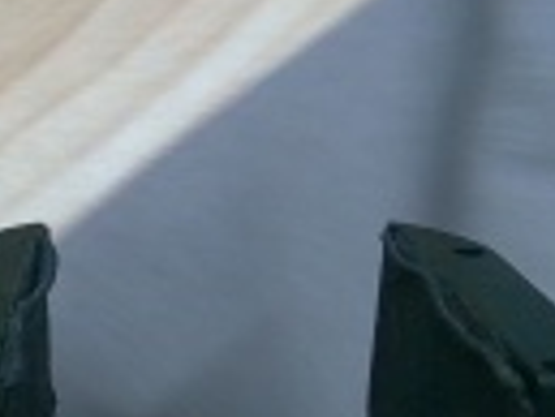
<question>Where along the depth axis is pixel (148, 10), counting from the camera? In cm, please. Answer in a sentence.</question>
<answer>Relative to the camera, pixel (148, 10) sits at a depth of 17.7 cm.</answer>
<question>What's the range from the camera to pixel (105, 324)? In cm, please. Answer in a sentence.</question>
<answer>Pixel (105, 324) has a depth from the camera of 14.3 cm.</answer>
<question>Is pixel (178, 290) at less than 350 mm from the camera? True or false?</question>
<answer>true</answer>
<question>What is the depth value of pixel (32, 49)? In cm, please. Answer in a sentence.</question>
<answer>From the viewpoint of this photo, pixel (32, 49) is 16.9 cm away.</answer>
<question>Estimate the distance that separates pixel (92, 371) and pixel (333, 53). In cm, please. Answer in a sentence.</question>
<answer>The straight-line distance between pixel (92, 371) and pixel (333, 53) is 7.5 cm.</answer>
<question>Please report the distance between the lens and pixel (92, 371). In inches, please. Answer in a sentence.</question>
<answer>The estimated depth of pixel (92, 371) from the camera is 5.5 in.</answer>
